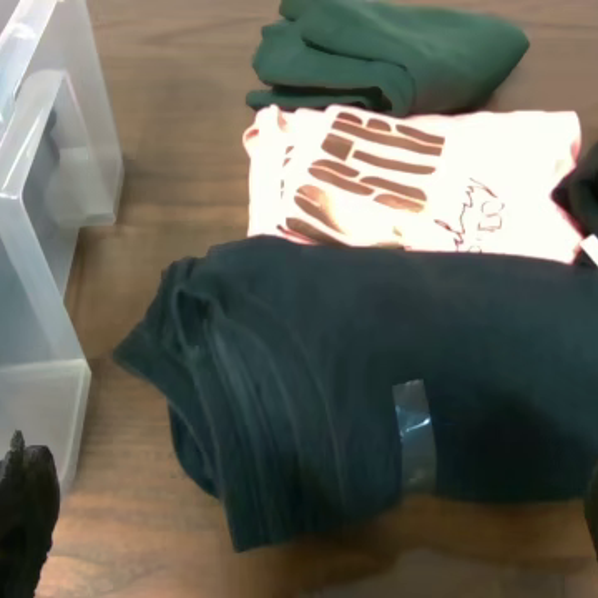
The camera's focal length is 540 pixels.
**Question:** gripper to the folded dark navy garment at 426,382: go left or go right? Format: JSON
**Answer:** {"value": "right"}

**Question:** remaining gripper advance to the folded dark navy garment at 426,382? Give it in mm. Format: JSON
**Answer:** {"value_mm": 99}

